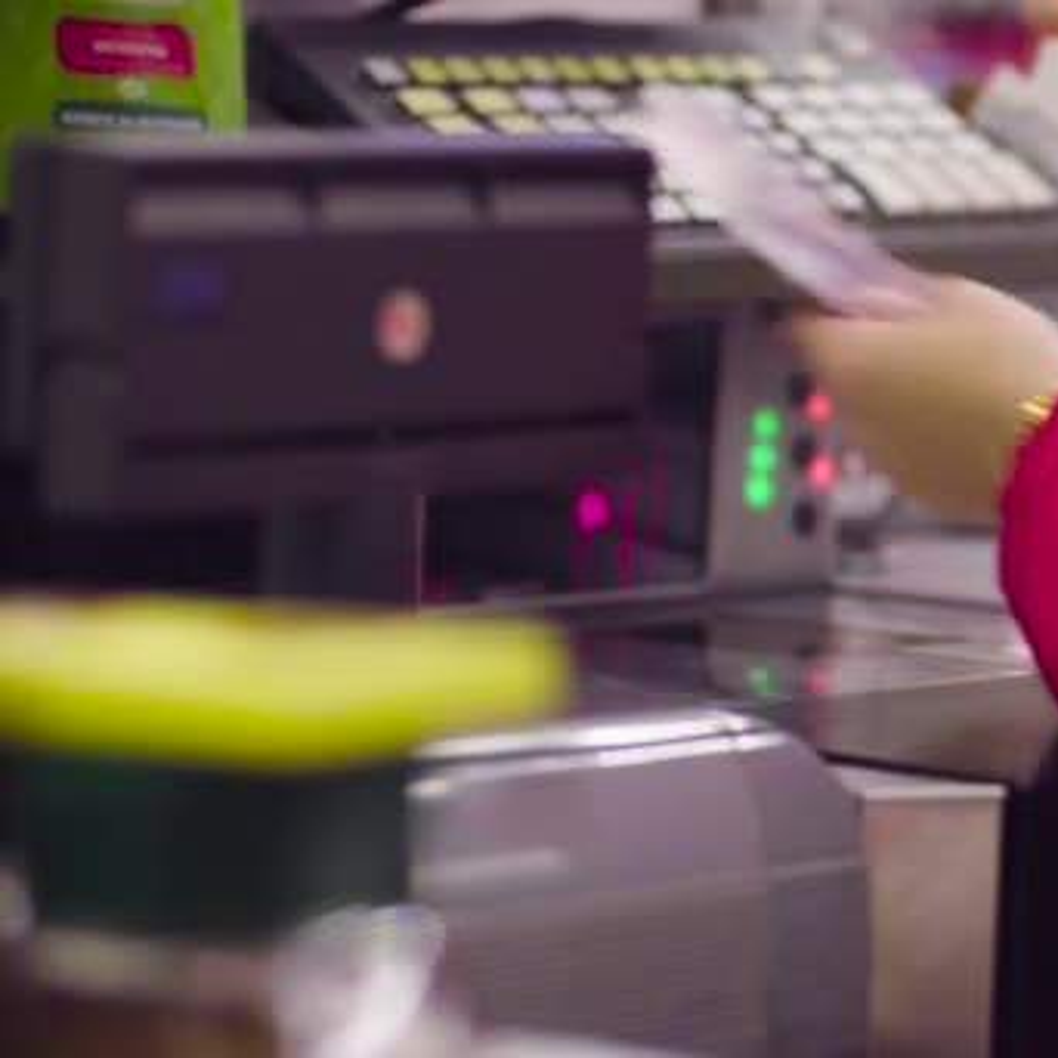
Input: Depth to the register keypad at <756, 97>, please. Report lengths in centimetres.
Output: 177.0 centimetres
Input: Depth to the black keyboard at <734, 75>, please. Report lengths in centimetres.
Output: 177.8 centimetres
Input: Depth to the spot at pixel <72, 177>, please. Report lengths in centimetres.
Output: 111.2 centimetres
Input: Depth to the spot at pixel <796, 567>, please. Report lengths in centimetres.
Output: 181.0 centimetres
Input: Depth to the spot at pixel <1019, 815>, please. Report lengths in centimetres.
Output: 144.3 centimetres
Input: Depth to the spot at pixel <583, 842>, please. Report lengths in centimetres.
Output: 133.3 centimetres
